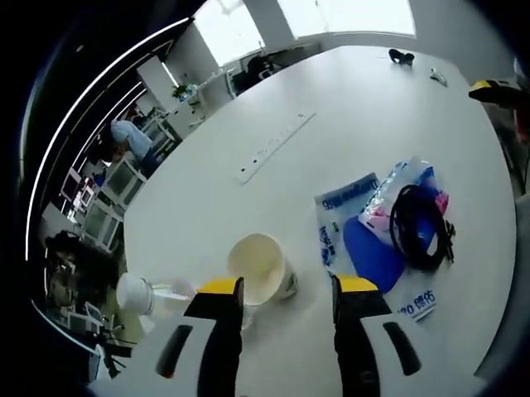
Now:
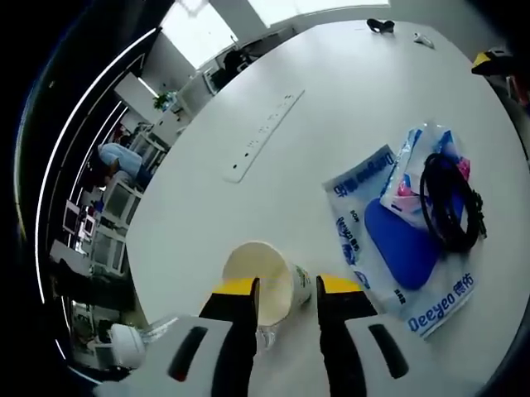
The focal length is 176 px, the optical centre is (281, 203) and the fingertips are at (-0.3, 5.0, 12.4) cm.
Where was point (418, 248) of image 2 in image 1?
[385, 261]
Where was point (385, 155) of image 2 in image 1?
[371, 181]
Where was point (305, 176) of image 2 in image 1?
[302, 188]
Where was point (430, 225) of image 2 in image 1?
[396, 243]
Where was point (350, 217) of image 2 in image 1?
[332, 227]
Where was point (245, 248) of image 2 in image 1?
[251, 239]
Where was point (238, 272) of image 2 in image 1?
[240, 260]
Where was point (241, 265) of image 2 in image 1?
[244, 254]
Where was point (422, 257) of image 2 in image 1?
[388, 270]
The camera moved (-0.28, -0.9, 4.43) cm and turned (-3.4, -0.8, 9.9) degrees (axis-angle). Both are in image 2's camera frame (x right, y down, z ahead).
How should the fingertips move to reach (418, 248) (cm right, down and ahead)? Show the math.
Same point in image 1: (385, 261)
Lens distortion: too large to triangulate
Estimated depth ≈ 13.6 cm
Right of the camera ≈ 14.1 cm
Down from the camera ≈ 4.6 cm
Offset = (right, down, depth) − fingertips = (14.1, 4.6, 13.6) − (-0.3, 5.0, 12.4) = (14.4, -0.4, 1.2) cm
Between the fingers? no
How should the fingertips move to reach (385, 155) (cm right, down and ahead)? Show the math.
Same point in image 1: (371, 181)
Lens distortion: too large to triangulate
Estimated depth ≈ 18.6 cm
Right of the camera ≈ 13.0 cm
Down from the camera ≈ -6.1 cm
Offset = (right, down, depth) − fingertips = (13.0, -6.1, 18.6) − (-0.3, 5.0, 12.4) = (13.3, -11.1, 6.2) cm
Between the fingers? no
